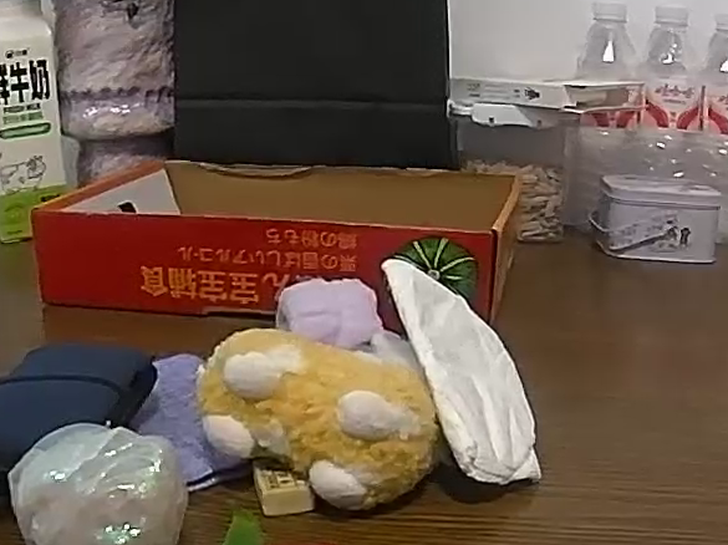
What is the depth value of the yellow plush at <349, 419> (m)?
0.357m.
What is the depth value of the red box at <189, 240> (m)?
0.604m.
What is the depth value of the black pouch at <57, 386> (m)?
0.413m.
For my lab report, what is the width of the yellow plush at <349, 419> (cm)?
5.5cm.
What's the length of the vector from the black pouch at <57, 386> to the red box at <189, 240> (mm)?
217mm.
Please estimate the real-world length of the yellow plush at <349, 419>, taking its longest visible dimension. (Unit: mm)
100mm.
